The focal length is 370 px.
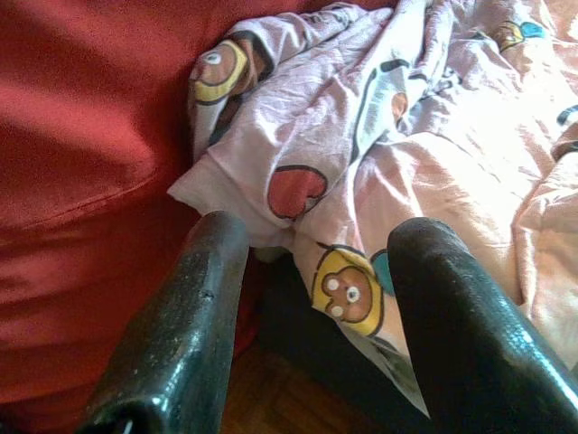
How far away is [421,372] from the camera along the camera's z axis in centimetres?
8.3

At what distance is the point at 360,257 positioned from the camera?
32.3 cm

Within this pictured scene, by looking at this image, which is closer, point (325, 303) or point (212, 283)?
point (212, 283)

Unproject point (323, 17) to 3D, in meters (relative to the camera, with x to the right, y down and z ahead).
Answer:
(0.036, -0.205, 0.376)

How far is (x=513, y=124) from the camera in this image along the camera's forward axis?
42.0cm

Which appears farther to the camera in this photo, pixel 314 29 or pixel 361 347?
pixel 361 347

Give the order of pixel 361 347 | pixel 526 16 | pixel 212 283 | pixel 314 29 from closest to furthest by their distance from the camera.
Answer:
pixel 212 283 < pixel 314 29 < pixel 361 347 < pixel 526 16

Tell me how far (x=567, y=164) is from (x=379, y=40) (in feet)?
0.738

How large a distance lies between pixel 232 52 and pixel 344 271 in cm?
20.8

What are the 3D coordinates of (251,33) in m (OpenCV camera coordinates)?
(-0.032, -0.156, 0.312)

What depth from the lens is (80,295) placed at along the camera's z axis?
330 millimetres

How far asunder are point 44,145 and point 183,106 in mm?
121

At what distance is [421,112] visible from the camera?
16.30 inches

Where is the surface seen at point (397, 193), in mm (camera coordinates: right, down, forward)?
(101, -20, 338)

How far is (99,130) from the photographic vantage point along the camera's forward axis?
23.8 centimetres

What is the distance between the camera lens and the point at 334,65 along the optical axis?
357 millimetres

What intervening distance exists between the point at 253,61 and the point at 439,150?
7.86 inches

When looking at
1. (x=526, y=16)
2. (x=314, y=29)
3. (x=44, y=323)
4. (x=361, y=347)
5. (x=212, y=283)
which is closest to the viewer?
(x=212, y=283)

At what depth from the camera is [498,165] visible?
1.213 ft

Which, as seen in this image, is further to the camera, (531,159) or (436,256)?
(531,159)

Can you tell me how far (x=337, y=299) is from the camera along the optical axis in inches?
12.63

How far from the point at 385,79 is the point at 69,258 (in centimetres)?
33.7

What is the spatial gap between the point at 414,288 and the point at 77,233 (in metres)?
0.279
